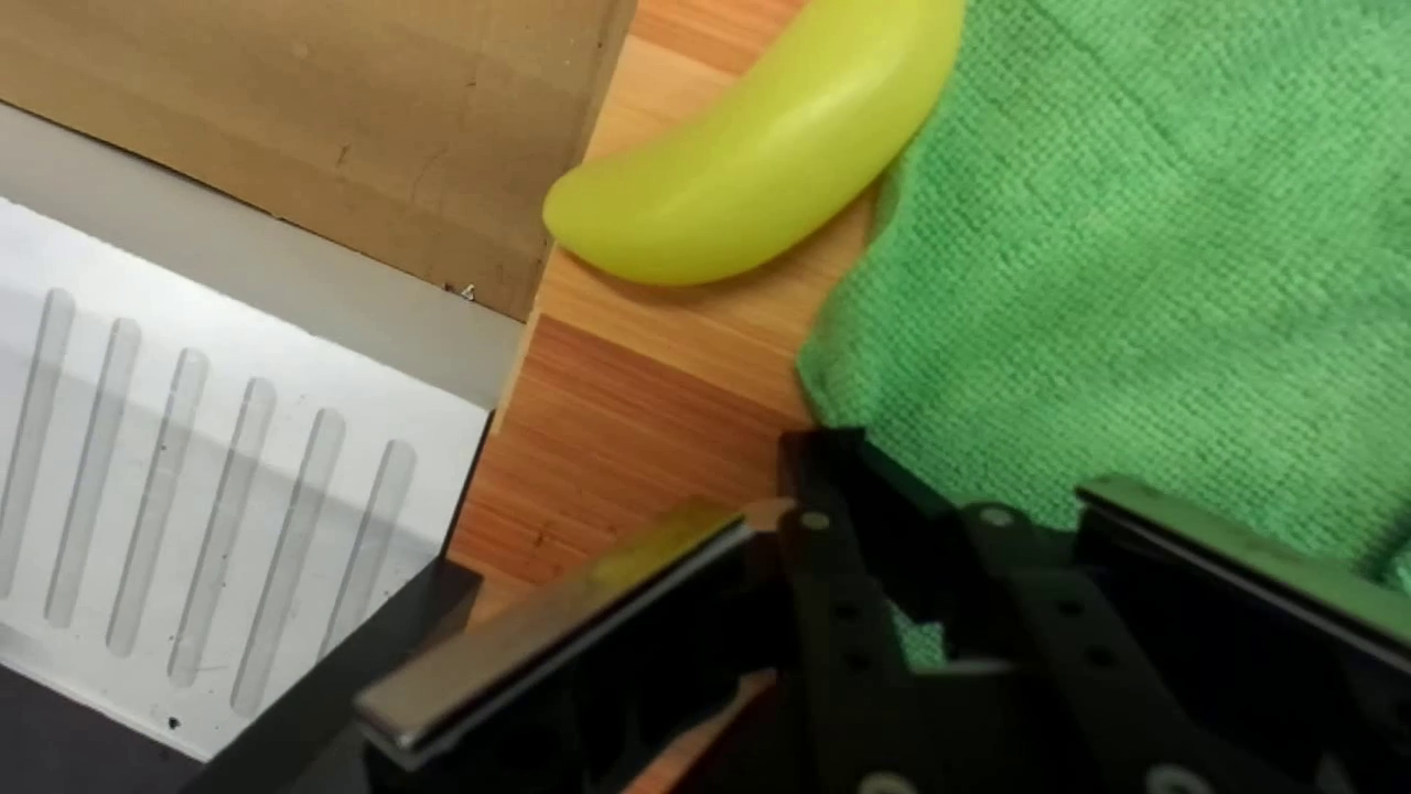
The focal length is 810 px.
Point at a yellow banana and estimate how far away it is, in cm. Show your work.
Pixel: (762, 154)
Edge pixels: (734, 84), (830, 220)
Apparent size = sqrt((830 - 734)^2 + (220 - 84)^2) = 166 px
True size: about 3.0 cm
Depth = focal length * true size / apparent size = 810 * 3.0 / 166 = 14.6 cm
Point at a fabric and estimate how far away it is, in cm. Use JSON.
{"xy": [1123, 255], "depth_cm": 15.8}
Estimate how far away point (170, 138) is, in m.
0.298
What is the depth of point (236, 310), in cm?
18.9
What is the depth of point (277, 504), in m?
0.196
